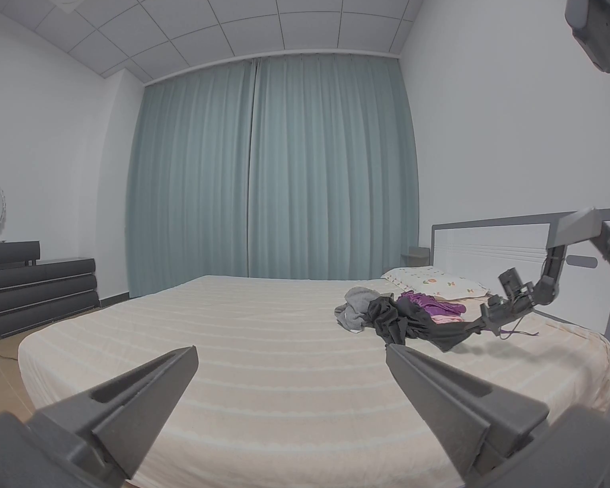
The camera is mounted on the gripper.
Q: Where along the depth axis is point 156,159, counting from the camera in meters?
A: 1.98 metres or so.
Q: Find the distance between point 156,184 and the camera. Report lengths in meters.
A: That's 1.99 metres.
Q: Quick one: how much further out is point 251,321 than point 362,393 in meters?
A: Looks like 0.38 metres.
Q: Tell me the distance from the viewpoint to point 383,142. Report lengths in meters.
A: The depth is 1.91 metres.
